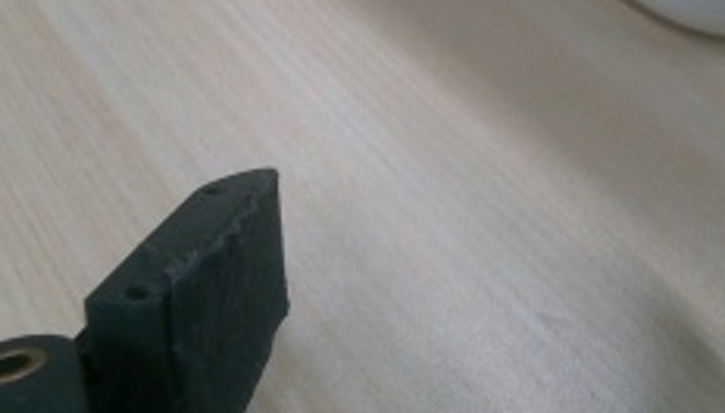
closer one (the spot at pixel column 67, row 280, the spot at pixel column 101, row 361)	the spot at pixel column 101, row 361
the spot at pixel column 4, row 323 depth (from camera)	11.9 cm
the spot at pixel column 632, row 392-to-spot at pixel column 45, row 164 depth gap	3.0 cm
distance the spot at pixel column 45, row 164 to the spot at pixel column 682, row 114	12.4 cm
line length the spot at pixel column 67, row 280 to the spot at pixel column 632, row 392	9.5 cm
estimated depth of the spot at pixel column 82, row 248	12.5 cm
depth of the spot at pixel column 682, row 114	12.9 cm
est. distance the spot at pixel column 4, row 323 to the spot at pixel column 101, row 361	6.1 cm
